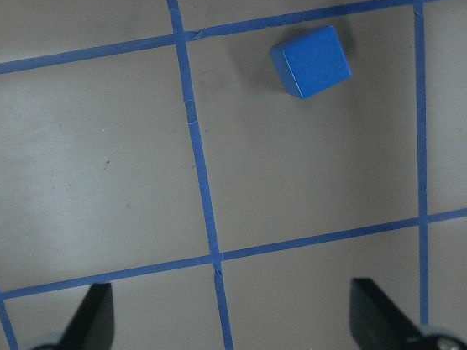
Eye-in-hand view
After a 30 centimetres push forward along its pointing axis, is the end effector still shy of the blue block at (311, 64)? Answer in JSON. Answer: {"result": false}
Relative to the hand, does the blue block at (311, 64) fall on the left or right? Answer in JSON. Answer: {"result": "right"}
